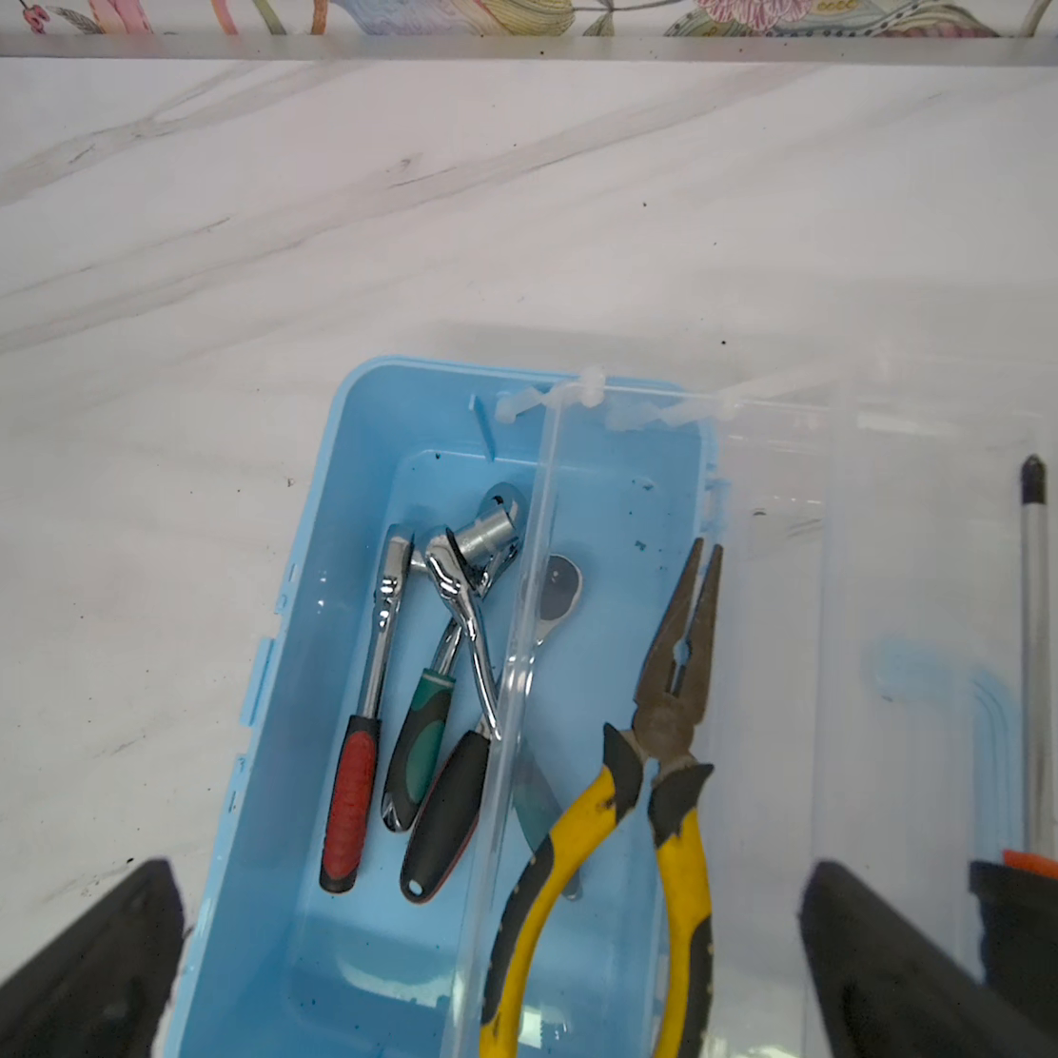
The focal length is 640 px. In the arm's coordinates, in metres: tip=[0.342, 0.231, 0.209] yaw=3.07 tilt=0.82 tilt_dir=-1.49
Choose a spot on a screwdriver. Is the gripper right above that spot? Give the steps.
Screwdriver: pixel (1046, 921)
Going straight down, the gripper lands at: (538, 838)
Offset right in the picture ≈ 0.112 m
Offset up in the picture ≈ -0.012 m
Picture right, in the arm's axes = (cos(yaw), sin(yaw)) = (cos(3.07), sin(3.07)) = (-0.997, 0.072)
Picture up, in the arm's axes = (-sin(yaw), cos(yaw)) = (-0.072, -0.997)
Move = offset right × picture right + offset up × picture up = 0.112 × (-0.997, 0.072) + (-0.012) × (-0.072, -0.997) = (-0.111, 0.020) m
New position = tip + move = (0.342, 0.231) + (-0.111, 0.020) = (0.231, 0.251) m
Distance to move = √((-0.111)² + 0.020²) = 0.113 m
Lined up (within 0.02 m)? 0.113 ≥ 0.02, so no
